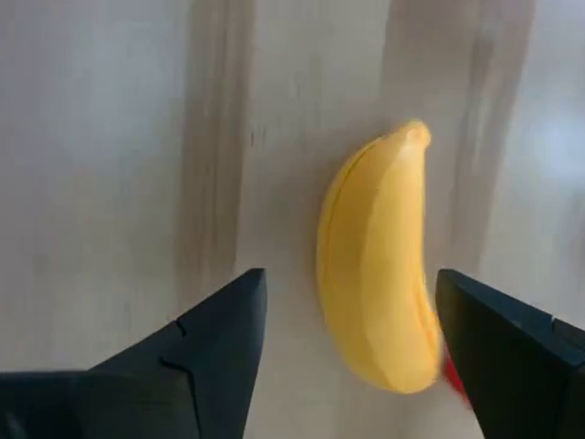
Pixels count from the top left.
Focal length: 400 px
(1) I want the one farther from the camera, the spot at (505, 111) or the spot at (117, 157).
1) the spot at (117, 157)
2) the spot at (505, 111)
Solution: 2) the spot at (505, 111)
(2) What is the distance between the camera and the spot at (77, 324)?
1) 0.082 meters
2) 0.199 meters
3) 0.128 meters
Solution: 3) 0.128 meters
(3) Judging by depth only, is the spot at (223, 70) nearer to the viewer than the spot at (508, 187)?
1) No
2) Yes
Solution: 2) Yes
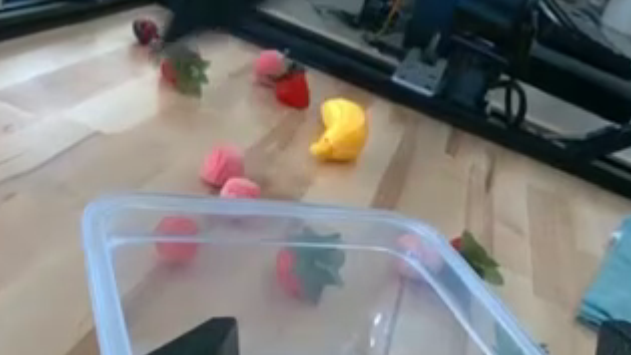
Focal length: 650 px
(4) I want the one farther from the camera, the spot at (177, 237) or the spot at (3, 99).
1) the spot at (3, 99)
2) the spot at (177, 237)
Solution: 1) the spot at (3, 99)
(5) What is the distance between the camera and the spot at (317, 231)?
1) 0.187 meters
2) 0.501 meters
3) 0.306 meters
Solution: 3) 0.306 meters
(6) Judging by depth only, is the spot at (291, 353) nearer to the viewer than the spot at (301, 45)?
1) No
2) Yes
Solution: 2) Yes
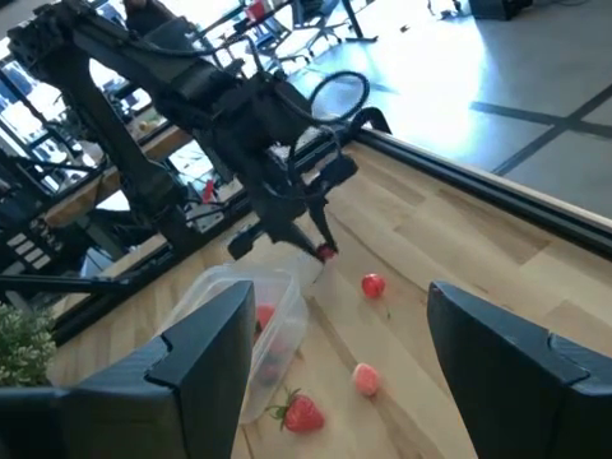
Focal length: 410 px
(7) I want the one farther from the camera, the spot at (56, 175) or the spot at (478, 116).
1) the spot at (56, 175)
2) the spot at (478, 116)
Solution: 2) the spot at (478, 116)
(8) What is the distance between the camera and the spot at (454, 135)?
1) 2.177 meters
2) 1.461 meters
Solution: 1) 2.177 meters
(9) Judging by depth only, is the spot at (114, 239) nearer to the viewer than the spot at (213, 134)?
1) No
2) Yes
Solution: 1) No
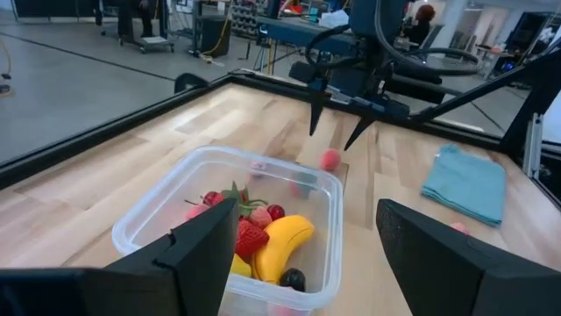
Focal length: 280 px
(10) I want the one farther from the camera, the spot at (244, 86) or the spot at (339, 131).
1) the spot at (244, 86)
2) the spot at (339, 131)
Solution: 1) the spot at (244, 86)
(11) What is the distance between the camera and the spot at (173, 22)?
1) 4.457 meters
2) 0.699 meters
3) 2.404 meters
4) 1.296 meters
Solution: 1) 4.457 meters
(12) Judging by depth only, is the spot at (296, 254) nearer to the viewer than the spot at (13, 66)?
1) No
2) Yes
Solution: 2) Yes
